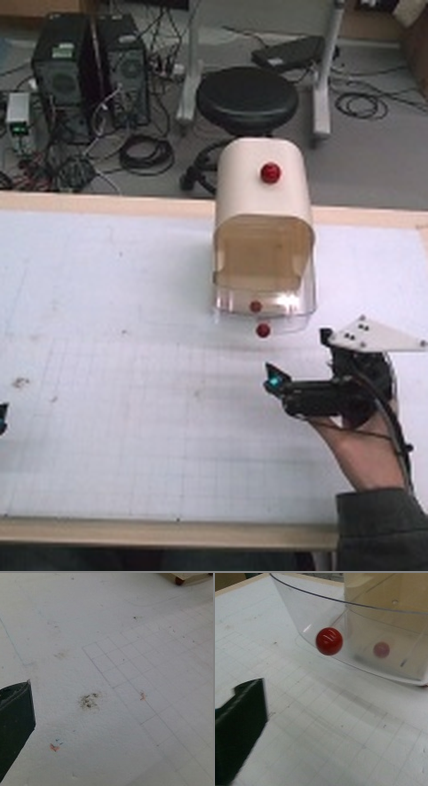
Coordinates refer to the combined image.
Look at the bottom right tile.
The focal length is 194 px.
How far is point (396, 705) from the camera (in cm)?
21.7
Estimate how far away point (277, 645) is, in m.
0.32
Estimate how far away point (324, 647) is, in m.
0.12
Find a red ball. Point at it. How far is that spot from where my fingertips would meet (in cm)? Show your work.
Where the fingertips would meet: pixel (346, 690), depth ≈ 11.2 cm
Red ball: pixel (329, 640), depth ≈ 11.7 cm
Ahead = object depth - fingertip depth = 11.7 - 11.2 = 0.5 cm
Right of the fingertips ≈ -1.0 cm
Down from the fingertips ≈ -3.0 cm
Distance = sqrt(ahead^2 + right^2 + down^2) = sqrt(0.5^2 + (-1.0)^2 + (-3.0)^2) = 3.2 cm
